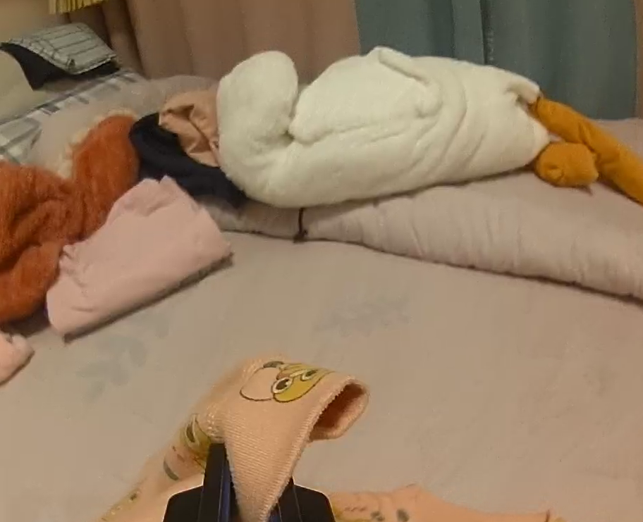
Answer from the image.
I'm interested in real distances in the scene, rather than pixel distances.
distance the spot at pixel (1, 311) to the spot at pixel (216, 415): 50.9 cm.
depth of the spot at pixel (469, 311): 48.0 cm.
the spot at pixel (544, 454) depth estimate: 30.8 cm.
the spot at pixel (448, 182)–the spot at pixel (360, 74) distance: 20.5 cm.
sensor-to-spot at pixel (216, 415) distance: 11.3 cm.
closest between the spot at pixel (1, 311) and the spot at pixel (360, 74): The spot at pixel (1, 311).
